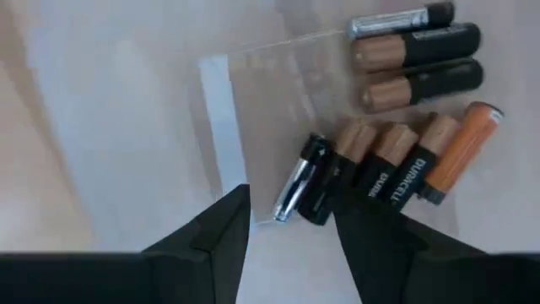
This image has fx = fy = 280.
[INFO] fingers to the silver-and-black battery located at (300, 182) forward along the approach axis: 1.7cm
